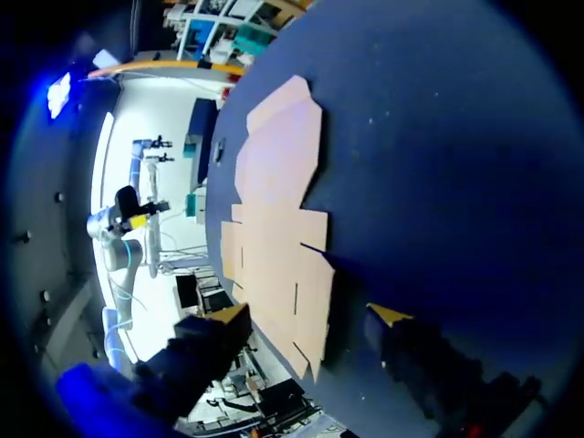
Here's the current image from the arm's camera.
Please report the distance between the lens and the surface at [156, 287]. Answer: Looks like 241.6 centimetres.
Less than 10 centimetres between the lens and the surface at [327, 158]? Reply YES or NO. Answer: NO
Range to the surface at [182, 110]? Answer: Around 222.5 centimetres.
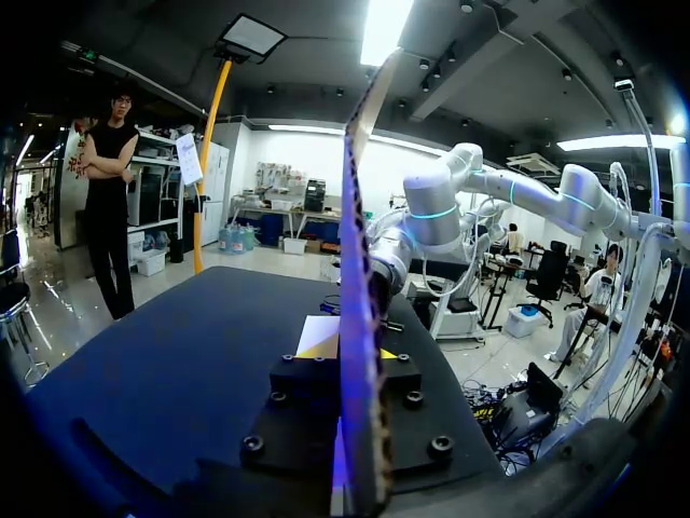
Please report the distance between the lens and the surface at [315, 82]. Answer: Looks like 343.8 centimetres.
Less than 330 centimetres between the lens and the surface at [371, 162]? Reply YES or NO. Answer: NO
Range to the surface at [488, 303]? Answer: Around 185.6 centimetres.
